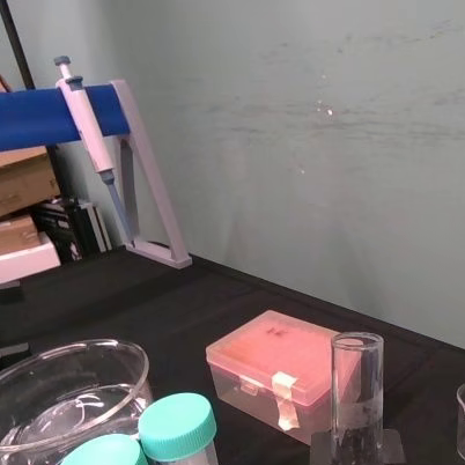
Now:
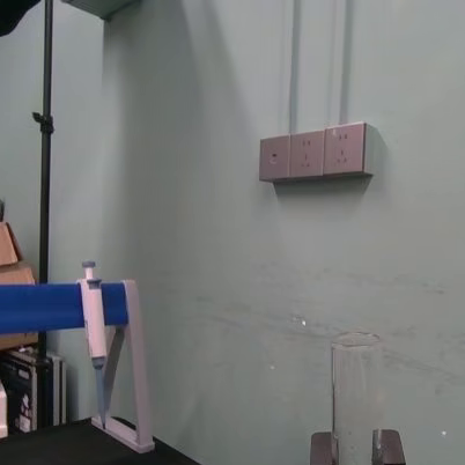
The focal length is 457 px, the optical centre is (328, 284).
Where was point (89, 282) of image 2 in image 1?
[69, 82]
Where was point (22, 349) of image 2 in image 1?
[54, 201]
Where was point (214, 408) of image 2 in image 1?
[251, 227]
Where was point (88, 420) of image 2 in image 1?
[123, 247]
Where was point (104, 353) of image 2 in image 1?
[111, 166]
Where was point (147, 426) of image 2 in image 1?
[179, 242]
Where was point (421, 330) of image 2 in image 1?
out of view
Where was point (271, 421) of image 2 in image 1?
[310, 229]
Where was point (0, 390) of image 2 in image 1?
[47, 242]
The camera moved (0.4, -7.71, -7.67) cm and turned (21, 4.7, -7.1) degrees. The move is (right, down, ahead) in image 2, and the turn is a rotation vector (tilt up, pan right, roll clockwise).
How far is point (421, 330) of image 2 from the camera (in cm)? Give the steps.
Match in image 1: out of view, so can't triangulate
Depth by eye ≈ 77.7 cm
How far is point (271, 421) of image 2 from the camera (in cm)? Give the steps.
Match in image 1: (310, 229)
Lens distortion: small
With the camera's turn undone = (310, 229) rotated by (-21, -4.7, 7.1) degrees = (268, 395)
Shift in y = 395 − 421 = -26 px
Pixels from centre = 395 − 284 = 111 px
Depth = (focal length × move down − pixels from centre × move ahead) / shift = (457 × (-7.71) − 111 × (-7.67)) / (-26) = (-3523.47 − (-851.37)) / (-26) = -2672.1 / (-26) = 102.8 cm
